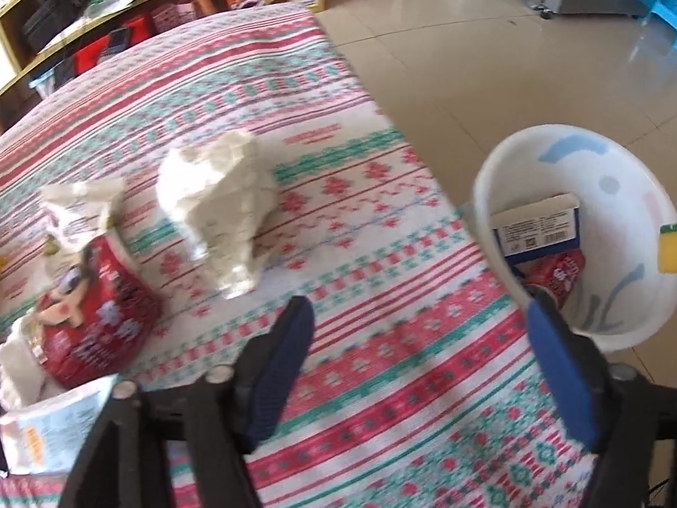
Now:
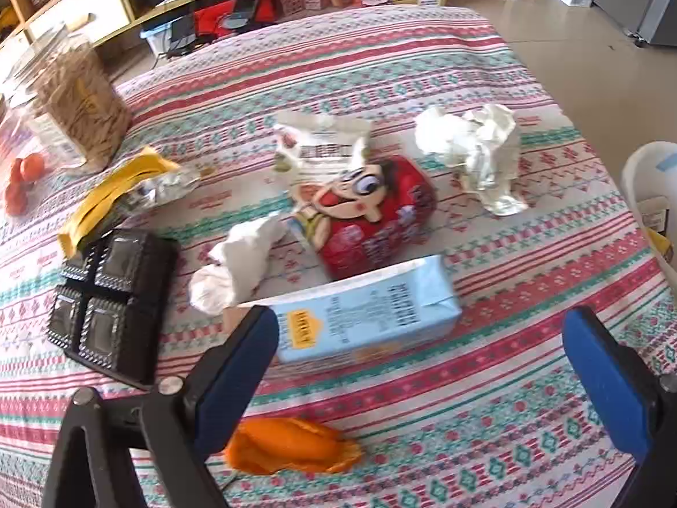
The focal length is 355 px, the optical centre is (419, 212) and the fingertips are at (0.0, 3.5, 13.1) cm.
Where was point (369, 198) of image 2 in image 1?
[71, 297]
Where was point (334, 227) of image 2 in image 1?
[48, 335]
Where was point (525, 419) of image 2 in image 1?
out of view
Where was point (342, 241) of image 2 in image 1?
[54, 350]
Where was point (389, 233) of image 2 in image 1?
[97, 336]
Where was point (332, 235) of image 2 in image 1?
[47, 344]
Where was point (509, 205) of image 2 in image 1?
[234, 282]
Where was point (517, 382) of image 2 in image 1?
out of view
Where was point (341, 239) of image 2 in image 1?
[54, 349]
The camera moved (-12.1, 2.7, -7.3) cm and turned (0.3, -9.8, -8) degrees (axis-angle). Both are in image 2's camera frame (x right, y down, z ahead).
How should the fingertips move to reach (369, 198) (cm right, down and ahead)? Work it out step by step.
Same point in image 1: (71, 297)
Lens distortion: too large to triangulate
Depth ≈ 20.1 cm
Right of the camera = (x − centre x) × depth ÷ focal length = (369 − 419) × 20.1 ÷ 355 = -2.8 cm
Down from the camera = (y − centre y) × depth ÷ focal length = (198 − 212) × 20.1 ÷ 355 = -0.8 cm
Offset = (right, down, depth) − fingertips = (-2.8, -0.8, 20.1) − (0.0, 3.5, 13.1) = (-2.8, -4.3, 7.0) cm
Between the fingers? no
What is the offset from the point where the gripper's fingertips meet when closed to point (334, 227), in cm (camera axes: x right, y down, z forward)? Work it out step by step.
Same point in image 1: (48, 335)
Lens distortion: too large to triangulate
Depth ≈ 18.9 cm
Right of the camera = (x − centre x) × depth ÷ focal length = (334 − 419) × 18.9 ÷ 355 = -4.5 cm
Down from the camera = (y − centre y) × depth ÷ focal length = (227 − 212) × 18.9 ÷ 355 = 0.8 cm
Offset = (right, down, depth) − fingertips = (-4.5, 0.8, 18.9) − (0.0, 3.5, 13.1) = (-4.5, -2.7, 5.8) cm
Between the fingers? no
